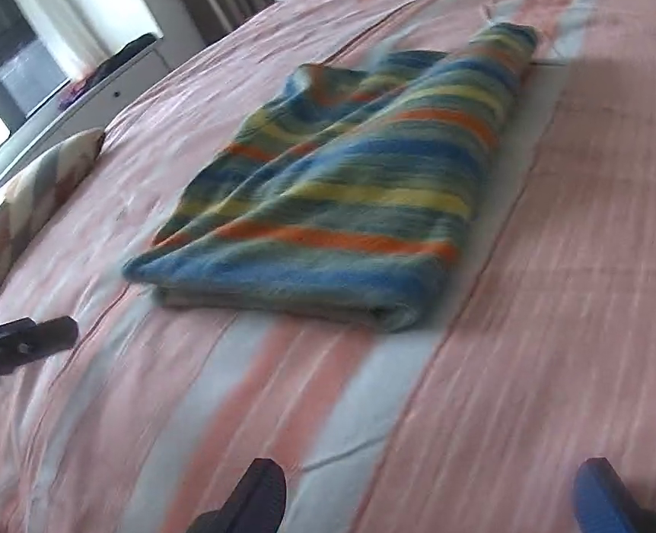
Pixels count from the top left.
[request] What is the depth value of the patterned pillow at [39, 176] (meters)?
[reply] Somewhere near 0.623 metres.
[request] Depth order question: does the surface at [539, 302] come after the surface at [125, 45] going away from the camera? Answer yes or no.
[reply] No
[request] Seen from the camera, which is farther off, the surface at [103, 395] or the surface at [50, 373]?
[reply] I think the surface at [50, 373].
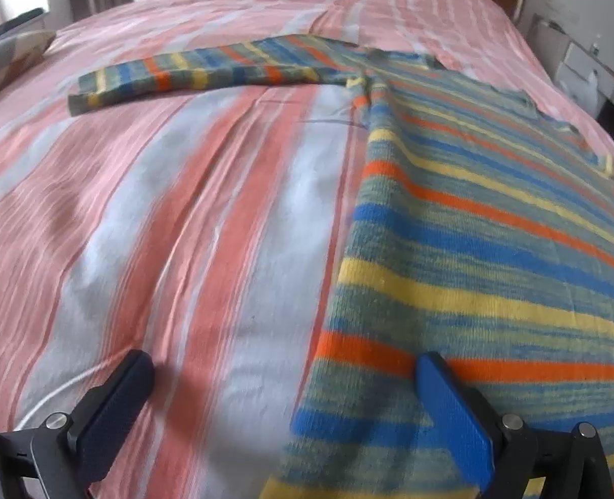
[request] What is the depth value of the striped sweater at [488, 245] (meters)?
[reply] Somewhere near 0.146 metres.
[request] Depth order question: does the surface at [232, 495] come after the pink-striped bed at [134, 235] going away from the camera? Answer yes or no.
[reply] No
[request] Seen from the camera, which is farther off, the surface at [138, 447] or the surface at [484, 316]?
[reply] I think the surface at [484, 316].
